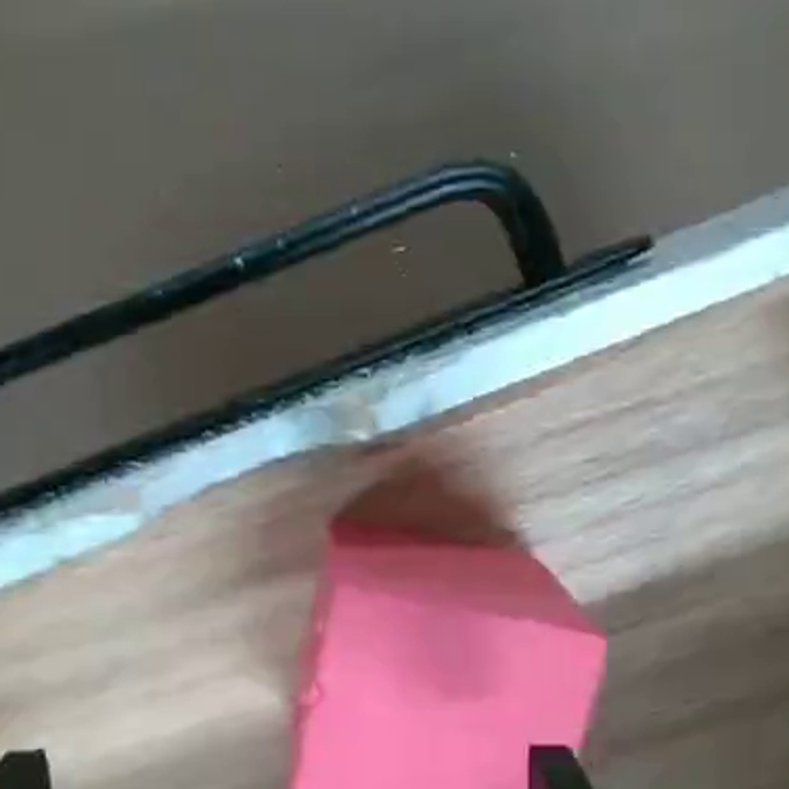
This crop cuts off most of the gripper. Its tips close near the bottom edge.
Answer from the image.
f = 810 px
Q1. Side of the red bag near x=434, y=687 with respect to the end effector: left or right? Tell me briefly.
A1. Easy: right.

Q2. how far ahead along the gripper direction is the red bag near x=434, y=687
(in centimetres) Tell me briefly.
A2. 1.6 cm along the approach axis.

